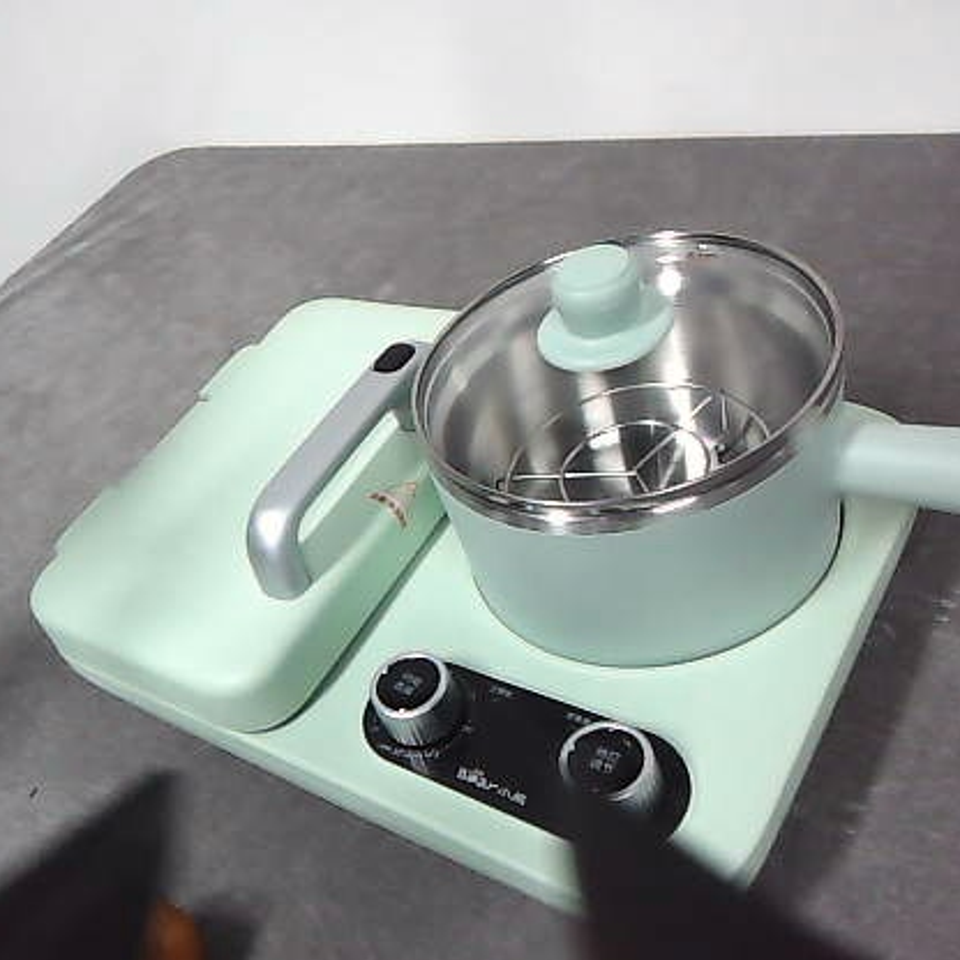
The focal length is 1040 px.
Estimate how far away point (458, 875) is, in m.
0.430
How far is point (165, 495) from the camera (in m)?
0.524
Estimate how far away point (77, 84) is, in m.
1.093
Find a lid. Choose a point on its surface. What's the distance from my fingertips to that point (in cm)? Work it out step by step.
Where the fingertips would meet: at (368, 800), depth ≈ 12.3 cm
Lid: at (642, 375), depth ≈ 39.2 cm
Forward = object depth - fingertip depth = 39.2 - 12.3 = 26.9 cm
Right of the fingertips ≈ 10.5 cm
Down from the fingertips ≈ -9.6 cm
Total distance = √(forward² + right² + down²) = √(26.9² + 10.5² + (-9.6)²) = 30.4 cm
